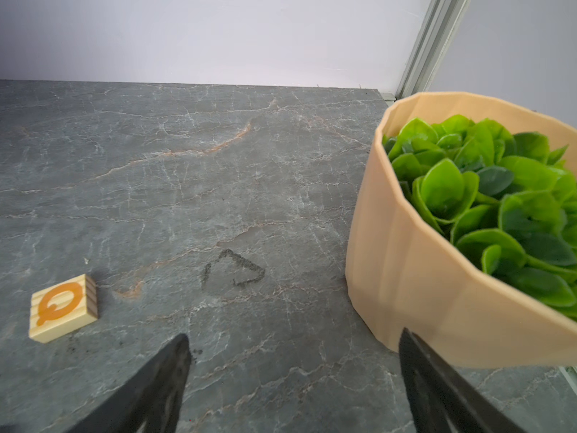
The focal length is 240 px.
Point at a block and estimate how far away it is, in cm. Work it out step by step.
Location: (62, 305)
Opposite edges: (53, 285), (70, 331)
Apparent span = sqrt((70 - 53)^2 + (331 - 285)^2) = 49 px
Real span ≈ 3.2 cm
Depth = focal length * real span / apparent span = 240 * 3.2 / 49 = 15.7 cm
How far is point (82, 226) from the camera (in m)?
0.211
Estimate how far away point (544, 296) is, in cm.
8.2
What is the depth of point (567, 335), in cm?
7.0
